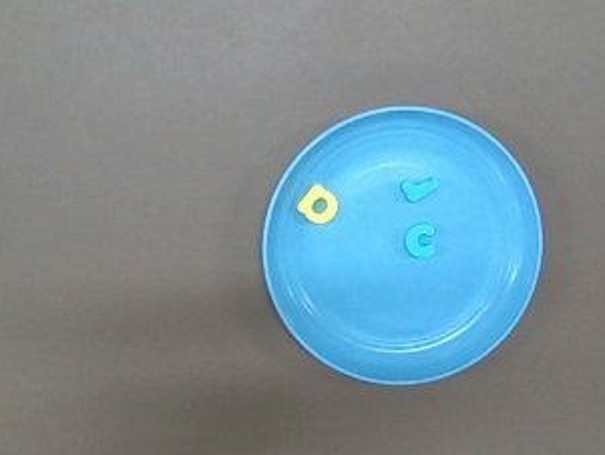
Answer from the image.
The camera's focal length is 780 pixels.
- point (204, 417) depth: 57.9 centimeters.
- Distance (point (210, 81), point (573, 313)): 31.8 centimeters.
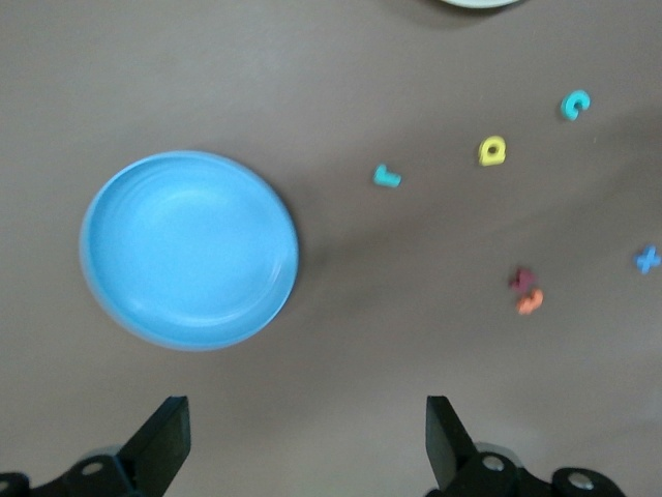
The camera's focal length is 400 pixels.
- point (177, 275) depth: 40.5 centimeters.
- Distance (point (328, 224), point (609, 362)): 40.8 centimeters.
